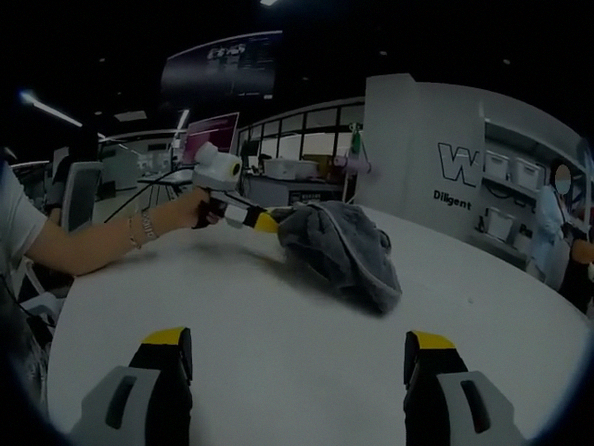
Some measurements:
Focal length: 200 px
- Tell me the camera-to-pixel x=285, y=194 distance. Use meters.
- about 2.17 m
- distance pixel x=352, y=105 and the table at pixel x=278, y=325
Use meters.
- about 4.05 m
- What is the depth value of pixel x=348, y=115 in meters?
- about 3.17 m
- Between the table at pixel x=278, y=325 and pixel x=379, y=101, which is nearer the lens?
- the table at pixel x=278, y=325
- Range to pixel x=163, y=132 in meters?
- about 4.52 m
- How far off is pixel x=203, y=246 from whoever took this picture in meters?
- about 0.37 m
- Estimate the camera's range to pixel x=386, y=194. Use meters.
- about 2.40 m
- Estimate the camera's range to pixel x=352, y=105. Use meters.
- about 3.06 m
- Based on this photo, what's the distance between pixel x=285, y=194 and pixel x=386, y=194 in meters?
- about 1.34 m
